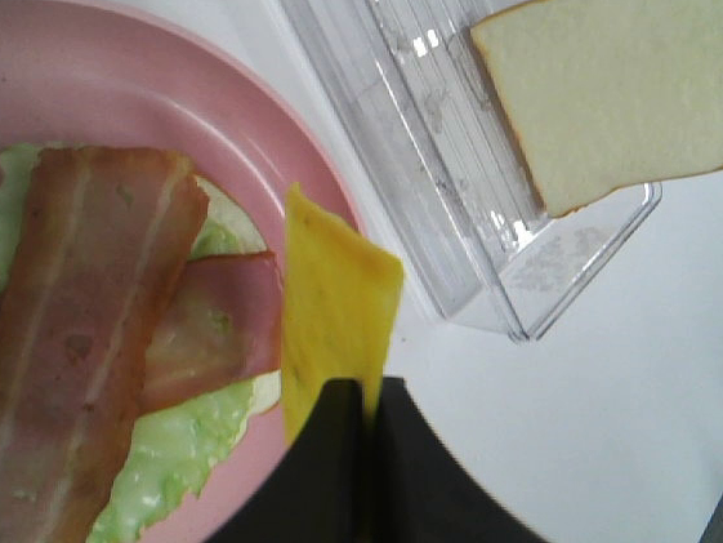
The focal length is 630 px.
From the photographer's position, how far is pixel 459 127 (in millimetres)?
320

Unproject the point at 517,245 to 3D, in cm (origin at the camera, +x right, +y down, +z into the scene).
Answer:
(8.4, -1.4, 34.2)

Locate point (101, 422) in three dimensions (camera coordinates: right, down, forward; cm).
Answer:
(-7.4, 4.3, 18.4)

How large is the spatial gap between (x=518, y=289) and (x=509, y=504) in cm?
11.4

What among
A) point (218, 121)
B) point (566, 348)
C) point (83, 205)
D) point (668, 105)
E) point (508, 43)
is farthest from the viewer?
point (566, 348)

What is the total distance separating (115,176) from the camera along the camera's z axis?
0.19 metres

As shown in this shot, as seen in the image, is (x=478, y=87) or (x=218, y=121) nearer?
(x=218, y=121)

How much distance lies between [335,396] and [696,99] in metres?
0.25

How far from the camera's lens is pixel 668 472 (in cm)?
42.2

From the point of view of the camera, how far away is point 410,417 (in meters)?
0.10

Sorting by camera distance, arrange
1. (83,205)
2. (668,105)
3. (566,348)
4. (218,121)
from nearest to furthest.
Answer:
(83,205) → (218,121) → (668,105) → (566,348)

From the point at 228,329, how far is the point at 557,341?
0.22m

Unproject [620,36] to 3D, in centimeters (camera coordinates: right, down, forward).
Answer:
(11.7, -10.6, 28.8)

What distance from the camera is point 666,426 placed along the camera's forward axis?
42.3 centimetres

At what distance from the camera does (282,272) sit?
0.23m

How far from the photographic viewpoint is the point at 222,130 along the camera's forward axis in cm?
23.3

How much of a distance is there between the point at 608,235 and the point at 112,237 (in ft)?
0.77

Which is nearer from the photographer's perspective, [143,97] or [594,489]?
[143,97]

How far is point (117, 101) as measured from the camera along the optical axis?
8.47 inches

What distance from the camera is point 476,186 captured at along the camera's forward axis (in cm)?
32.6

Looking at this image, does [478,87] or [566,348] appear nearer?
[478,87]

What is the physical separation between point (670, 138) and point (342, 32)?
159 millimetres

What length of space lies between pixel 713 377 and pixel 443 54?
315mm
